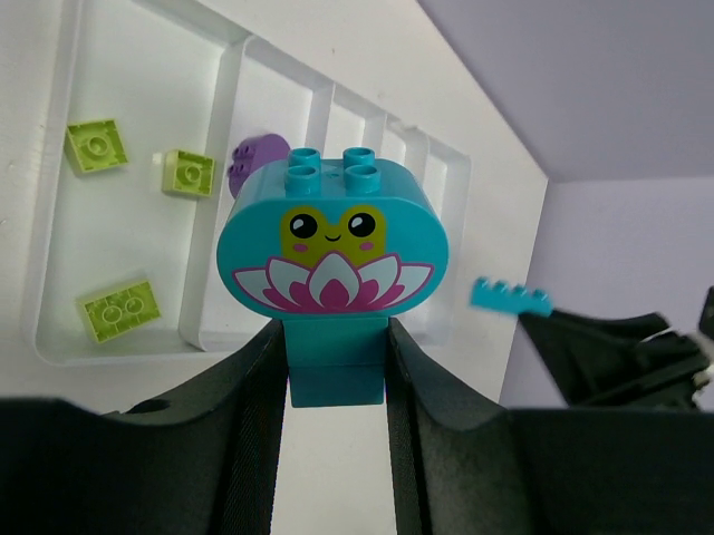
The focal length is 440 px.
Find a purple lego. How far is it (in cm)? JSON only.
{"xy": [253, 153], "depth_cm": 36.7}
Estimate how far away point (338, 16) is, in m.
0.462
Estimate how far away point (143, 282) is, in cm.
32.3
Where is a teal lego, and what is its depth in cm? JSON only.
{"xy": [499, 298], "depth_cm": 36.0}
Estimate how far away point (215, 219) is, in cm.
35.0
